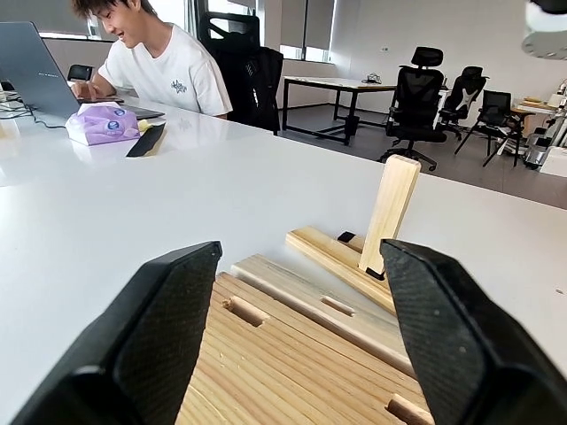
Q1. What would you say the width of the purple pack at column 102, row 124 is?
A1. 8.5 cm

